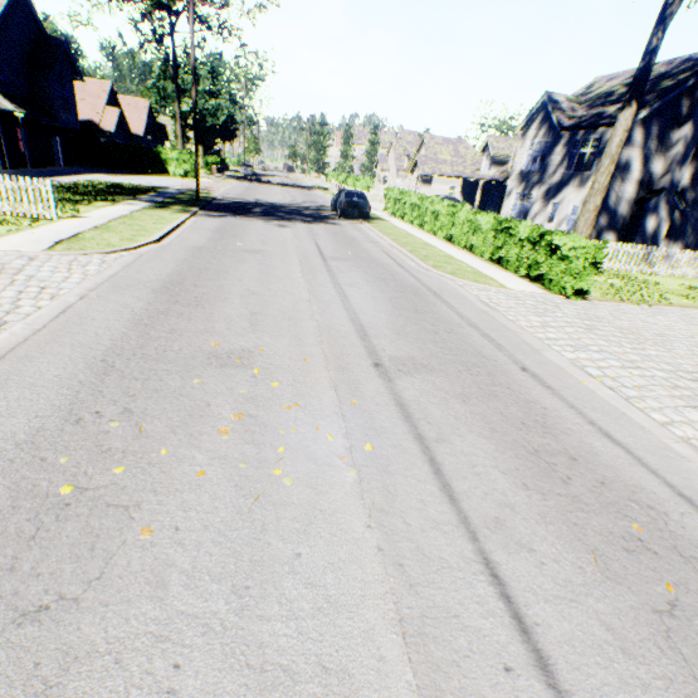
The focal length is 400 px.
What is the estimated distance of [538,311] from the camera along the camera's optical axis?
34.8ft

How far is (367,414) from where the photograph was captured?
5.17 m

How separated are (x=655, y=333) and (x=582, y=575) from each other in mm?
9361

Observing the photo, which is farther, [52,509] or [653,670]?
[52,509]

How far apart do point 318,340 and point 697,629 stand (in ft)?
18.8

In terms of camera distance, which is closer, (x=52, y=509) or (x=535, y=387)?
(x=52, y=509)

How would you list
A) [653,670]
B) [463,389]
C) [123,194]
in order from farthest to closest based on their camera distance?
1. [123,194]
2. [463,389]
3. [653,670]

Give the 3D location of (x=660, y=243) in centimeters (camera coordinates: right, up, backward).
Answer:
(2009, 679, -2601)

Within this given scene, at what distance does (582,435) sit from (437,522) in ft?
9.38

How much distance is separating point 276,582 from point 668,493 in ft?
14.2

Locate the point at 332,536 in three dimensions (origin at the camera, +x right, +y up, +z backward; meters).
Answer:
(-0.14, -1.59, -3.37)

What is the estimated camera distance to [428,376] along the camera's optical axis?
6.38 metres

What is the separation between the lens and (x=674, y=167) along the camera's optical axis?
2339 centimetres

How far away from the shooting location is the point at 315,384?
572cm

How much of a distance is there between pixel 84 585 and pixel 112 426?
189 cm

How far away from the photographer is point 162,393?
5.03m

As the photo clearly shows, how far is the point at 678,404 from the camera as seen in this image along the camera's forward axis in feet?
21.2

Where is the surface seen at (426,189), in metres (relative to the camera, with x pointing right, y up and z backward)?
(9.44, 19.28, -49.02)

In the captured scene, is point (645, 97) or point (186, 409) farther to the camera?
point (645, 97)

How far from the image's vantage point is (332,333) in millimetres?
7539

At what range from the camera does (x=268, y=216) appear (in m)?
21.4

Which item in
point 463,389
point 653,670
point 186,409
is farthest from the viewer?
point 463,389

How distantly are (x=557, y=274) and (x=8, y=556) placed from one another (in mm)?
13789
